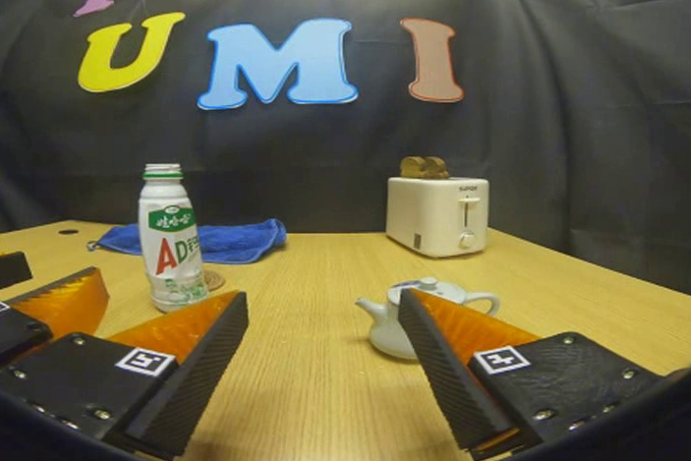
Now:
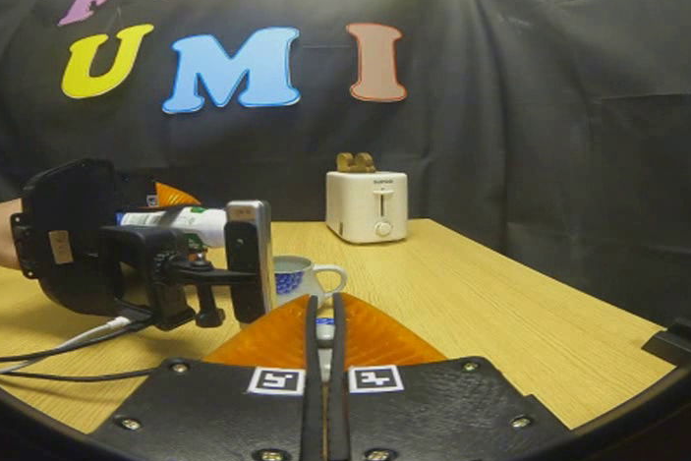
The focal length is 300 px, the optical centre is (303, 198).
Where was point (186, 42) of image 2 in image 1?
[223, 32]
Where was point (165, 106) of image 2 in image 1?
[201, 101]
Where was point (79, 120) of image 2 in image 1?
[99, 116]
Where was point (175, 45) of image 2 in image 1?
[211, 35]
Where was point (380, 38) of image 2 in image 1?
[435, 35]
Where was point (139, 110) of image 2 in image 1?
[170, 106]
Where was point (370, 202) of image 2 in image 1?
[454, 212]
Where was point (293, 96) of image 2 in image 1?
[350, 93]
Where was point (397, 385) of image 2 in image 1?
on the gripper
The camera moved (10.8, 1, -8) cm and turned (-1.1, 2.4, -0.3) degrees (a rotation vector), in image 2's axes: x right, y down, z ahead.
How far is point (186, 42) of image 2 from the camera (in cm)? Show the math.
In image 1: (223, 32)
Lens distortion: too large to triangulate
Estimated depth ≈ 67.5 cm
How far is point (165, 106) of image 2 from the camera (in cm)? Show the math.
In image 1: (201, 101)
Lens distortion: too large to triangulate
Estimated depth ≈ 70.2 cm
